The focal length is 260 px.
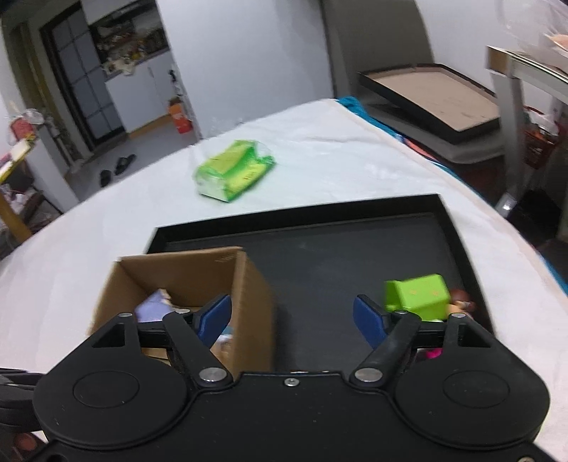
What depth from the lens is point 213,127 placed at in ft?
4.44

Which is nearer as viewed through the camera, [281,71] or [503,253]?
[503,253]

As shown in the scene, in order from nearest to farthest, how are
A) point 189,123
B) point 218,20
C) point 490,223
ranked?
point 490,223, point 218,20, point 189,123

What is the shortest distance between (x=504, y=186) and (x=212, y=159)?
0.79 meters

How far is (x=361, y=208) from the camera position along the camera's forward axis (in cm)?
33.1

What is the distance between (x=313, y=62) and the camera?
1.41m

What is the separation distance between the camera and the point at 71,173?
7.020 feet

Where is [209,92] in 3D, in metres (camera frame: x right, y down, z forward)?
(-0.477, -0.820, 1.321)

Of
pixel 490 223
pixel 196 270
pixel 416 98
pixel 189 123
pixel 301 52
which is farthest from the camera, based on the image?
pixel 189 123

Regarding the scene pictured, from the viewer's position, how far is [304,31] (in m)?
1.24

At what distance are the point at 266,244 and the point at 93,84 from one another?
10.736 ft

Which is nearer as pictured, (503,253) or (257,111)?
(503,253)

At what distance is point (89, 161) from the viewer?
88.37 inches

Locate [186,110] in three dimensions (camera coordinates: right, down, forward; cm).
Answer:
(-75.9, -89.9, 166.1)

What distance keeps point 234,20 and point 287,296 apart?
149.7 centimetres

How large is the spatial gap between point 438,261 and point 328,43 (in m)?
1.61

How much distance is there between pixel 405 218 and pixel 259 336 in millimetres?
244

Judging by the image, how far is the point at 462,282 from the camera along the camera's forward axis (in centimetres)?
25.5

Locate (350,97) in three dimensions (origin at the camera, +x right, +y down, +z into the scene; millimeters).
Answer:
(162, -376, 648)

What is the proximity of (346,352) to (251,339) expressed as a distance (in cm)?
10.3

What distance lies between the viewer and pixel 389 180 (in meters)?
0.40

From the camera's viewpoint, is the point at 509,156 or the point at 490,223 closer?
the point at 490,223

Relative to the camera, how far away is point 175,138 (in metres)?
1.90
